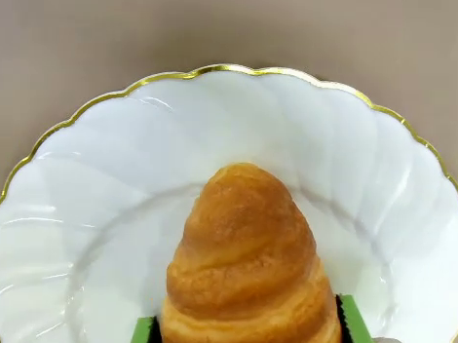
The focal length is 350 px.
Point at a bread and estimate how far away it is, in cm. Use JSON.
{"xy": [250, 328], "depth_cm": 10.2}
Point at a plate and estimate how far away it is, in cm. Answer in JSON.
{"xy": [89, 216], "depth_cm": 11.9}
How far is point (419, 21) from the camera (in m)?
0.098
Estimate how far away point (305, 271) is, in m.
0.104
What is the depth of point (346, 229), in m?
0.122
